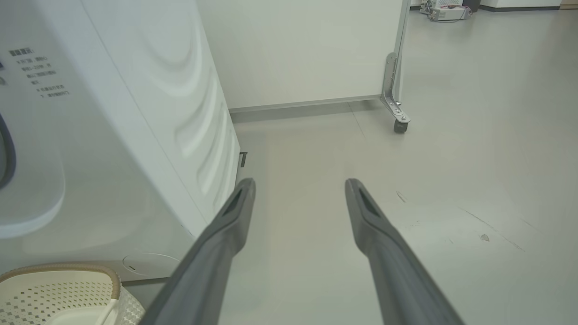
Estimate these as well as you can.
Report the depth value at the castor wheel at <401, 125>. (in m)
Roughly 0.816 m.
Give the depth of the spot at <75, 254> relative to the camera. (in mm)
About 382 mm.
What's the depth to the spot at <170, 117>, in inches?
Roughly 13.6 in from the viewpoint.
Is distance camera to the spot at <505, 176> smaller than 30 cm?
no
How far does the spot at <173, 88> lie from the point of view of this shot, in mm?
The depth is 364 mm.
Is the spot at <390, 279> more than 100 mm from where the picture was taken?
no
